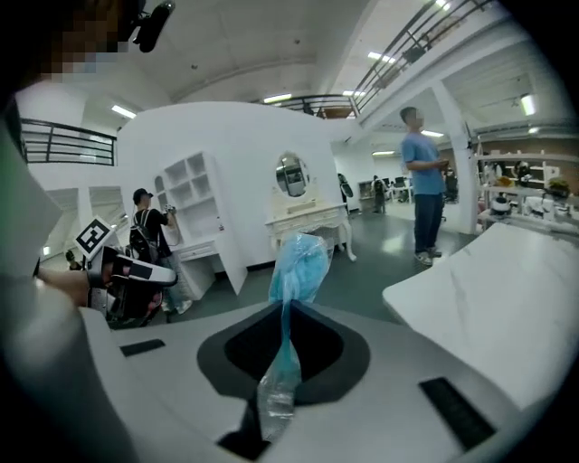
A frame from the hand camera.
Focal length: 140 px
Between the surface at 178,203 and the surface at 337,146, the object deeper in the scene is the surface at 337,146.
From the viewpoint of this photo, the surface at 285,174 is 5.9 ft away.
From where the picture was taken, the surface at 349,202 is about 15.2 ft away.
Seen from the camera, the surface at 390,270 lies at a depth of 4.1 ft.
The surface at 300,203 sits 5.9 ft from the camera.
The distance from the camera to the surface at 251,251 is 6.7 ft.
Straight-line distance, the surface at 337,146 to the surface at 251,251: 15.1 ft.
The surface at 285,174 and the surface at 390,270 are 5.7 ft apart.
